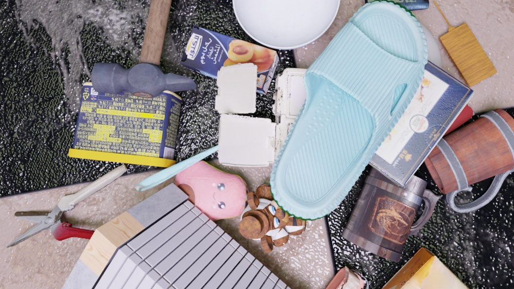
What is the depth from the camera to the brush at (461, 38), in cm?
62.7
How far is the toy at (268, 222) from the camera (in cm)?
58.1
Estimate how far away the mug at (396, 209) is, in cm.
58.9
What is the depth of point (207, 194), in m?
0.591
